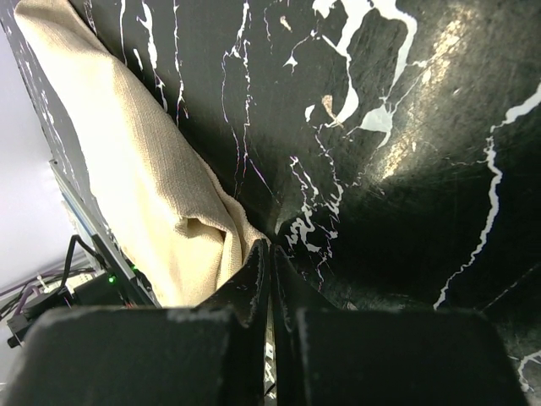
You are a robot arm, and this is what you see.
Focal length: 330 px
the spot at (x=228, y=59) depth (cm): 12
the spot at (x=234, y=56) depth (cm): 12
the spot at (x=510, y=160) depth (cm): 7
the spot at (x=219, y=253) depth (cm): 18
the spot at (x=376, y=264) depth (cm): 11
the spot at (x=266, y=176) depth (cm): 14
